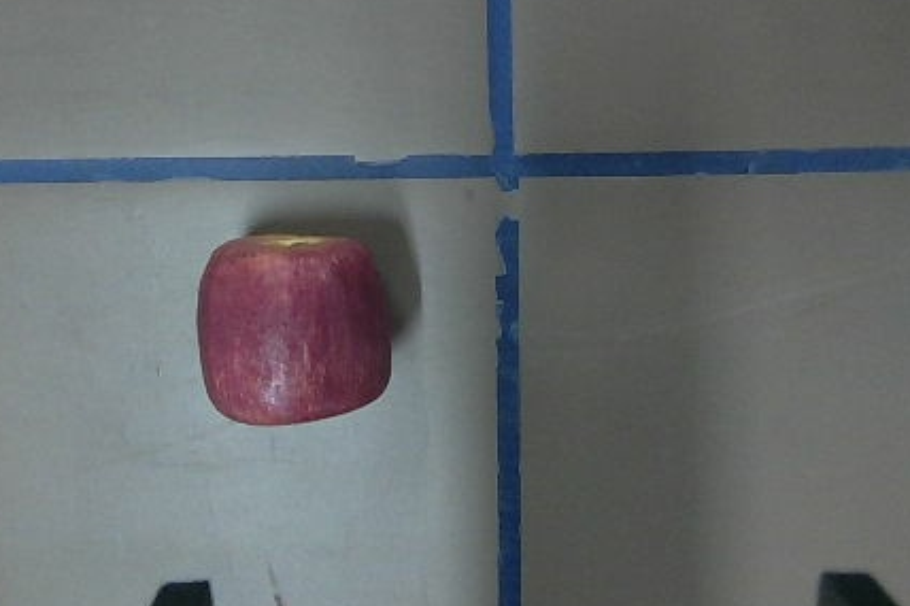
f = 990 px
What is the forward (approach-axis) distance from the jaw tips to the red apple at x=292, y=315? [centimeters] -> Around 19.3 cm forward.
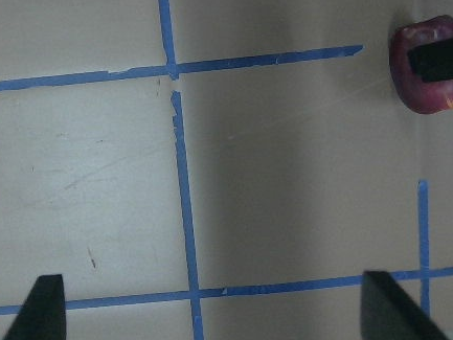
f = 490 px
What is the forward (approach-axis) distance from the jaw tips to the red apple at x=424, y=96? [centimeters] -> Around 26.4 cm forward.
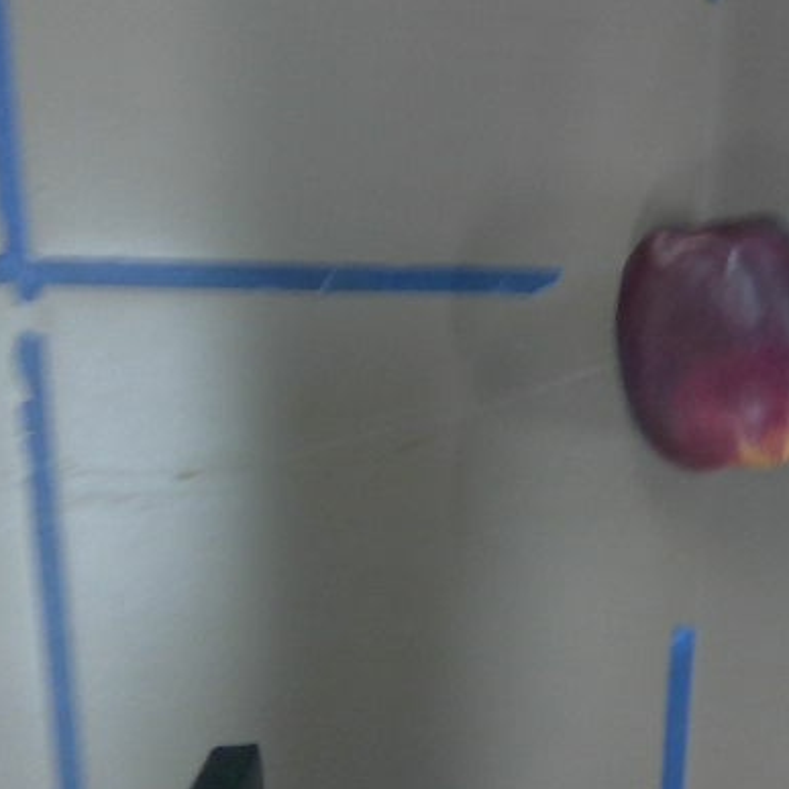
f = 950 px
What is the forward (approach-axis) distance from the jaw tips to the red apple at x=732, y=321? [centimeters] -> Around 14.1 cm forward.
